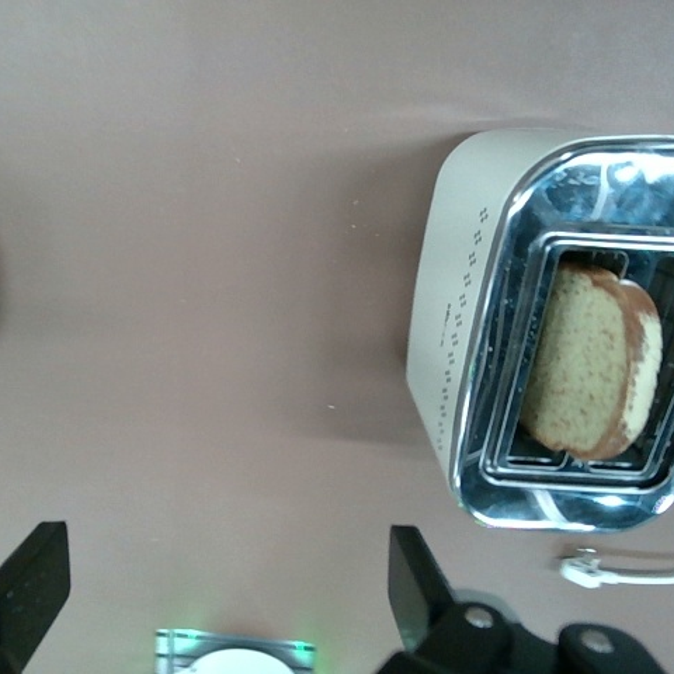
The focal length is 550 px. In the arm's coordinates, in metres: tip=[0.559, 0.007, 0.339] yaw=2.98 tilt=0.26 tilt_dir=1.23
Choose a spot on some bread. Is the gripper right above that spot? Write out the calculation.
Bread: pixel (593, 379)
Going straight down, the gripper lands at: (271, 265)
Gap right in the picture ≈ 0.184 m
Gap up in the picture ≈ -0.017 m
Picture right, in the arm's axes = (cos(yaw), sin(yaw)) = (cos(2.98), sin(2.98)) = (-0.987, 0.161)
Picture up, in the arm's axes = (-sin(yaw), cos(yaw)) = (-0.161, -0.987)
Move = gap right × picture right + gap up × picture up = 0.184 × (-0.987, 0.161) + (-0.017) × (-0.161, -0.987) = (-0.179, 0.046) m
Target = tip + move = (0.559, 0.007) + (-0.179, 0.046) = (0.380, 0.053) m
Distance to move = √((-0.179)² + 0.046²) = 0.185 m
Lined up (within 0.02 m)? 0.185 ≥ 0.02, so no
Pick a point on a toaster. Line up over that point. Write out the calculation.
Toaster: pixel (527, 200)
Going straight down, the gripper lands at: (271, 265)
Gap right in the picture ≈ 0.140 m
Gap up in the picture ≈ 0.078 m
Picture right, in the arm's axes = (cos(yaw), sin(yaw)) = (cos(2.98), sin(2.98)) = (-0.987, 0.161)
Picture up, in the arm's axes = (-sin(yaw), cos(yaw)) = (-0.161, -0.987)
Move = gap right × picture right + gap up × picture up = 0.140 × (-0.987, 0.161) + 0.078 × (-0.161, -0.987) = (-0.151, -0.054) m
Target = tip + move = (0.559, 0.007) + (-0.151, -0.054) = (0.408, -0.047) m
Distance to move = √((-0.151)² + (-0.054)²) = 0.160 m
Lined up before the move (within 0.02 m)? 0.160 ≥ 0.02, so no
